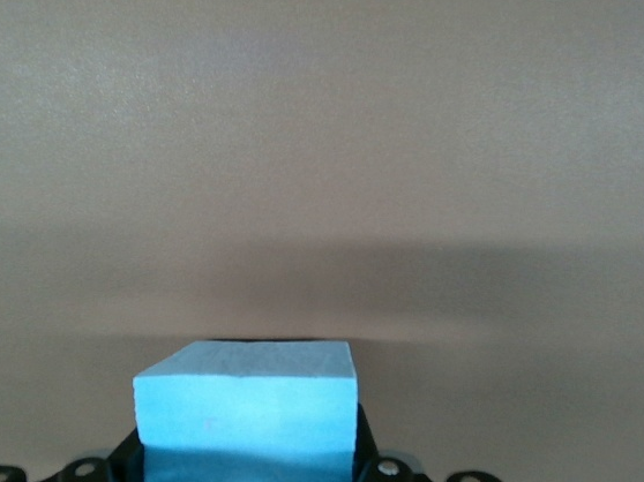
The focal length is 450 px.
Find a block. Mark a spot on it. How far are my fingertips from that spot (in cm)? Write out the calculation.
Where the fingertips would meet: pixel (260, 424), depth ≈ 16.4 cm
Block: pixel (247, 422), depth ≈ 12.1 cm
Ahead = object depth - fingertip depth = 12.1 - 16.4 = -4.3 cm
Right of the fingertips ≈ -0.1 cm
Down from the fingertips ≈ -1.6 cm
Distance = sqrt(ahead^2 + right^2 + down^2) = sqrt((-4.3)^2 + (-0.1)^2 + (-1.6)^2) = 4.6 cm
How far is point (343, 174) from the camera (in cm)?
17.2
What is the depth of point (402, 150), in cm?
17.0
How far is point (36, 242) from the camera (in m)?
0.177
